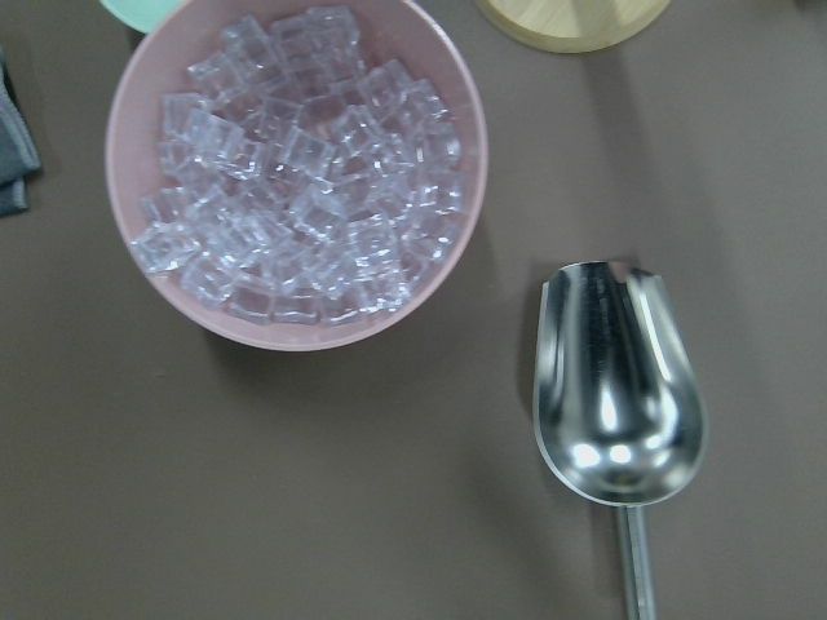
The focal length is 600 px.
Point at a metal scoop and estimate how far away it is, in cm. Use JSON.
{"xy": [618, 407], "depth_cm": 35.8}
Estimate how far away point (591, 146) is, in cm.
38.4
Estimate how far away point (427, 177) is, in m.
0.35
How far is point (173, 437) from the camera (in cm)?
41.3
